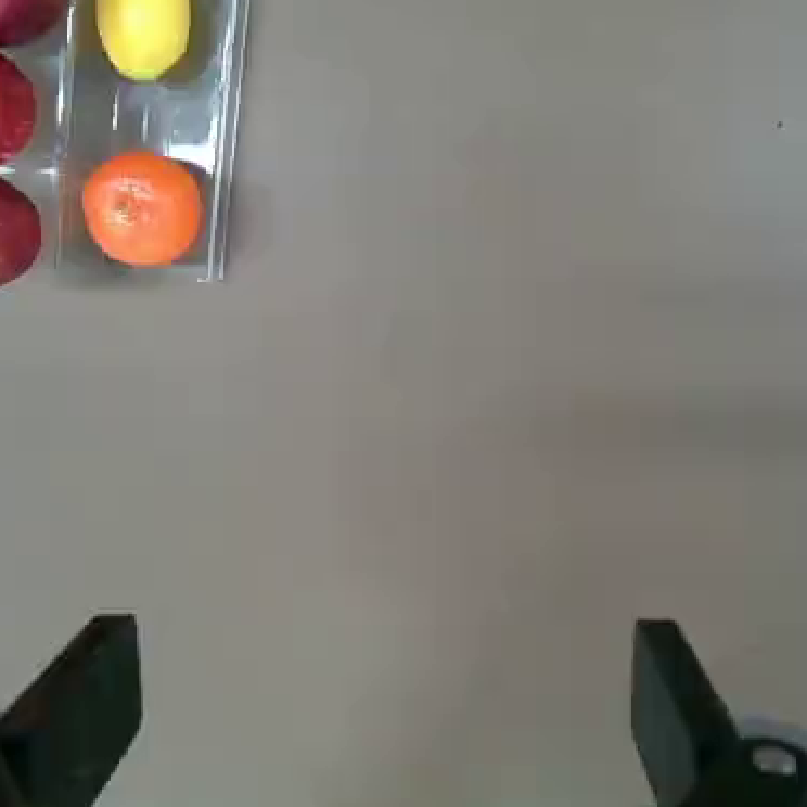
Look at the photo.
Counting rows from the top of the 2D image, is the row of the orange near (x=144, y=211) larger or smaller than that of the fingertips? smaller
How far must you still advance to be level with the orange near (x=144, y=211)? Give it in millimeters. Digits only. 388
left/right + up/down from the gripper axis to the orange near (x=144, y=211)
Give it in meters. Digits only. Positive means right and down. [-0.183, -0.096]
